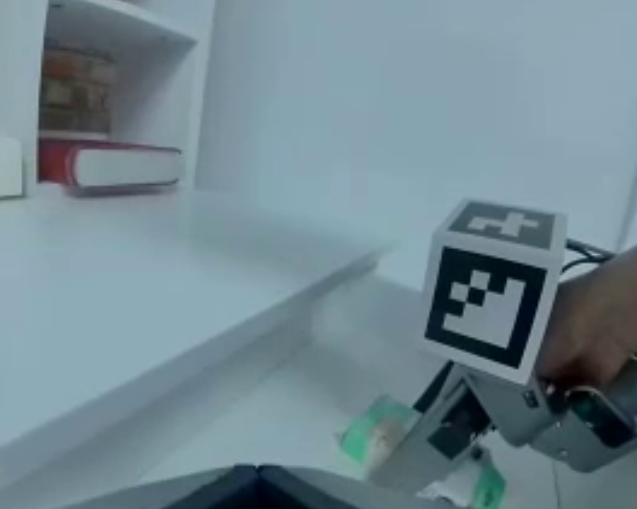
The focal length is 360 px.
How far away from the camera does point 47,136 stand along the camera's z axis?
23.60 inches

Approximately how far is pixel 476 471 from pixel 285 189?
758 millimetres

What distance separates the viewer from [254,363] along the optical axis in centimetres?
30.1

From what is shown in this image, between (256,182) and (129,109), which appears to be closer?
(129,109)

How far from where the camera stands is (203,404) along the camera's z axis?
0.240 metres

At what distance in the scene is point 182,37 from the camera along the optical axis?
0.515 metres

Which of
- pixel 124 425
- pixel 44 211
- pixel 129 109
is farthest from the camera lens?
pixel 129 109

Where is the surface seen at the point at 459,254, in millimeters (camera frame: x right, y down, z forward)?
(71, -1, 184)

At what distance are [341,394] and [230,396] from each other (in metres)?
0.114

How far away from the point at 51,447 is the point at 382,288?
0.424 metres

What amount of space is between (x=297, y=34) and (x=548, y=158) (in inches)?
24.03

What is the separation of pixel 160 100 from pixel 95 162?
0.262 m

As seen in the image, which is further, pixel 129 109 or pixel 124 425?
pixel 129 109

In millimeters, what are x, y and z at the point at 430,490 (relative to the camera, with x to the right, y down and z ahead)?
(83, 161, 223)

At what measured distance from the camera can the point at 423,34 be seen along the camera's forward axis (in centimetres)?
71.8

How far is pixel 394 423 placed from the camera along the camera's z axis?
278 millimetres

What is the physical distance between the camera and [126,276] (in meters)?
0.189

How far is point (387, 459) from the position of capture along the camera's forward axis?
8.69 inches

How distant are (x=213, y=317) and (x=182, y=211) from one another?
266 mm

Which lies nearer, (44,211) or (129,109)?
(44,211)

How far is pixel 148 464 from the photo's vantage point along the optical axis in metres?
0.192

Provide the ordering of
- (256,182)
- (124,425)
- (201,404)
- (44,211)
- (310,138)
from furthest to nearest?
(256,182) > (310,138) > (44,211) > (201,404) > (124,425)

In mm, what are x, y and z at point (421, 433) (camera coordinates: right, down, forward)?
(64, 106, 205)
